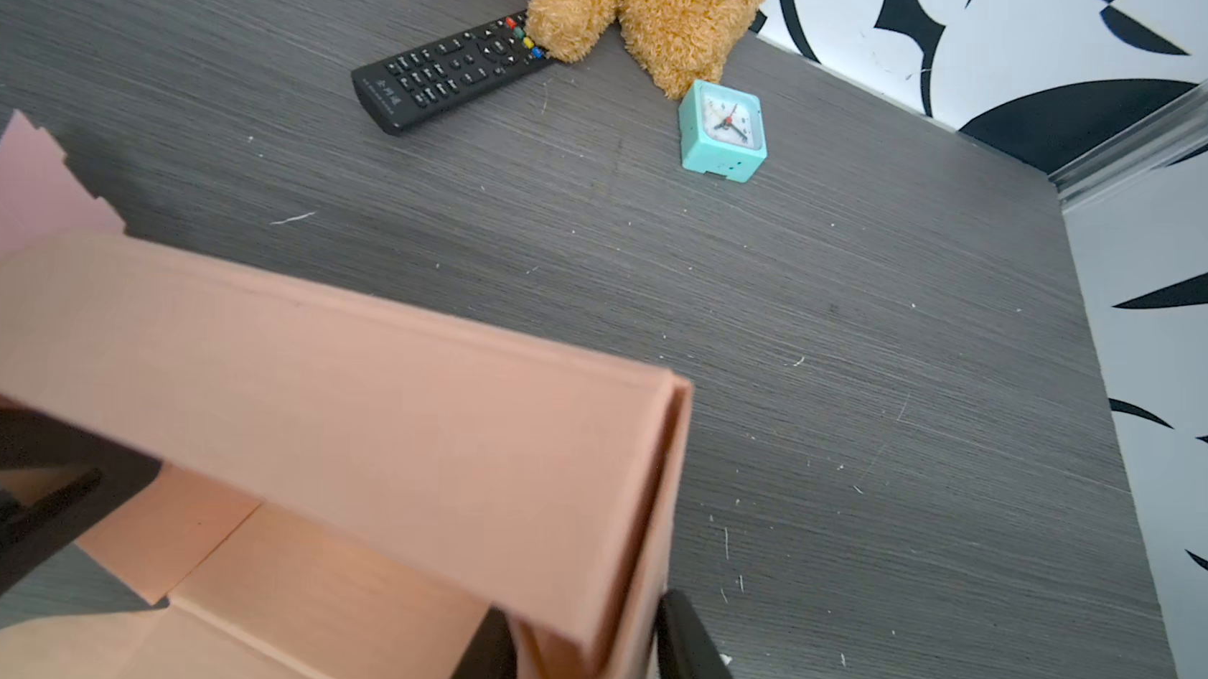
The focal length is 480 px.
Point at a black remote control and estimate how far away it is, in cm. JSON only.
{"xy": [428, 80], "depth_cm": 31.4}
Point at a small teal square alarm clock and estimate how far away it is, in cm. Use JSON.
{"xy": [719, 113], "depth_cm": 37.1}
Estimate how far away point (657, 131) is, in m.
0.387
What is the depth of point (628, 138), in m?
0.376
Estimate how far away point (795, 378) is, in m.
0.345
